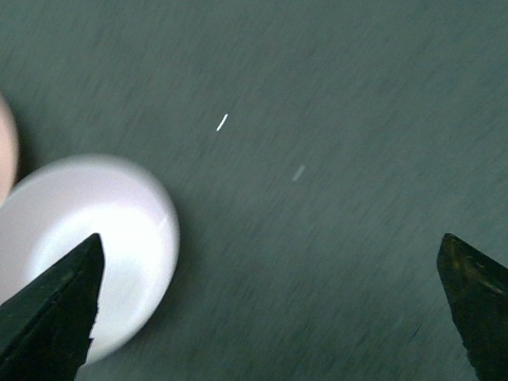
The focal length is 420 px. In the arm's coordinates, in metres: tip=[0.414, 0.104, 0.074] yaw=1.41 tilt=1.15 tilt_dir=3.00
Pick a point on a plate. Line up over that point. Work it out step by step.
Plate: pixel (78, 197)
Where the gripper would land: (251, 370)
Gap right in the image ≈ -0.114 m
Gap up in the image ≈ 0.099 m
Image right, in the arm's axes = (cos(yaw), sin(yaw)) = (cos(1.41), sin(1.41)) = (0.160, 0.987)
Image up, in the arm's axes = (-sin(yaw), cos(yaw)) = (-0.987, 0.160)
Move = gap right * image right + gap up * image up = -0.114 * (0.160, 0.987) + 0.099 * (-0.987, 0.160) = (-0.116, -0.097) m
New position = tip + move = (0.414, 0.104) + (-0.116, -0.097) = (0.298, 0.007) m
Distance to move = sqrt((-0.116)^2 + (-0.097)^2) = 0.151 m
Lined up already (within 0.02 m)? 0.151 >= 0.02, so no
